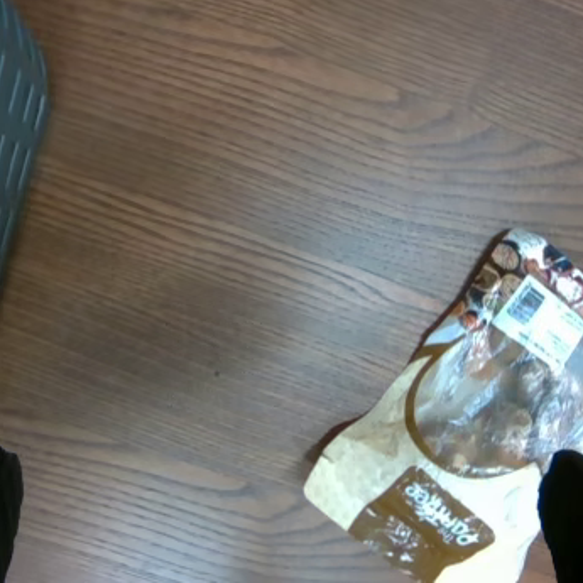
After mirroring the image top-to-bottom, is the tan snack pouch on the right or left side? right
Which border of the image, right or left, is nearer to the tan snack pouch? right
